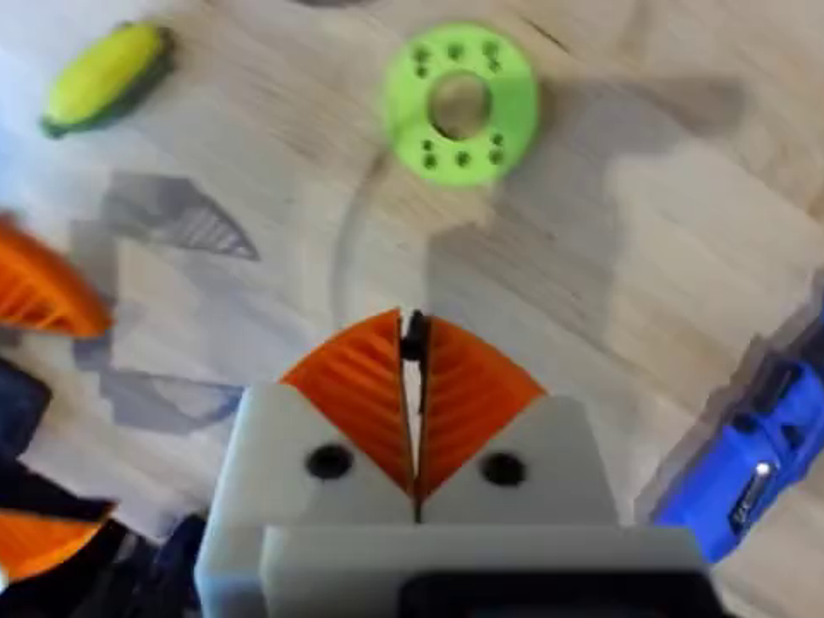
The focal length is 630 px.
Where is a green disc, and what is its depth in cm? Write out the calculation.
Pixel: (459, 52)
Opposite edges: (385, 104), (538, 104)
Size in pixels = 538 - 385 = 153 px
Physical size ≈ 8.6 cm
Depth = focal length × physical size / size in pixels = 630 × 8.6 / 153 = 35.4 cm
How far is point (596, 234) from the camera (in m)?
0.386
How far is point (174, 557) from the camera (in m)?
0.423
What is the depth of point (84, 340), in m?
0.442
